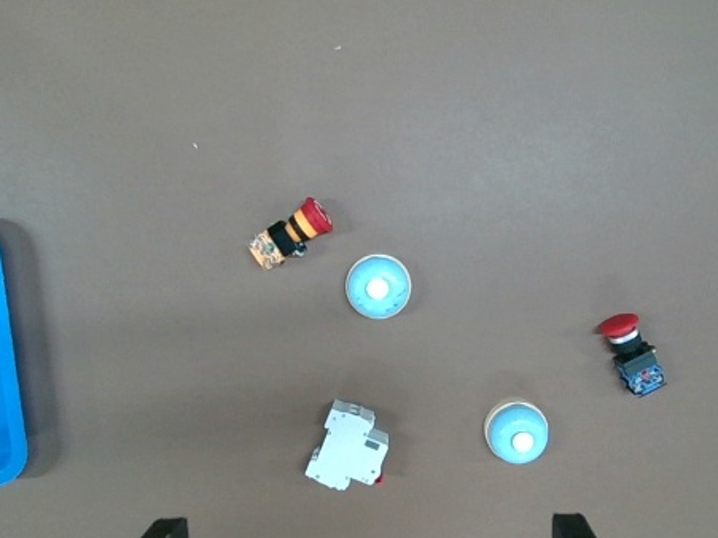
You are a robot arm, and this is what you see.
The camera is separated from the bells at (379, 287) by 59 centimeters.
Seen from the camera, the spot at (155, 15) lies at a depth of 61 centimeters.
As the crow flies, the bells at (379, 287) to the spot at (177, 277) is 20 centimeters.
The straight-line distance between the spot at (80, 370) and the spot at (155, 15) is 36 centimeters.
